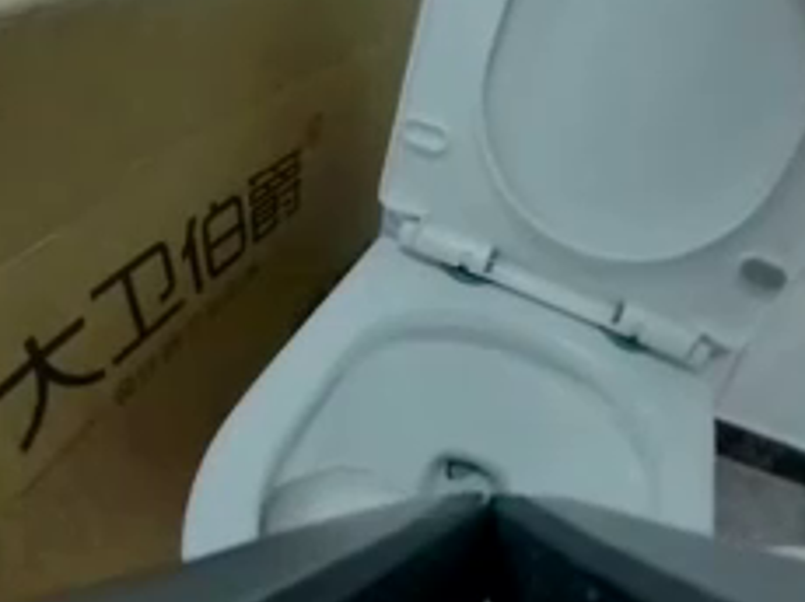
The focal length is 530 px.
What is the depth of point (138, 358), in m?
0.364
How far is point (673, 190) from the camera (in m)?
0.404
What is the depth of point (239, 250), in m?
0.456
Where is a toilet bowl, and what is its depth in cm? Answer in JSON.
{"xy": [659, 36], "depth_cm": 36.6}
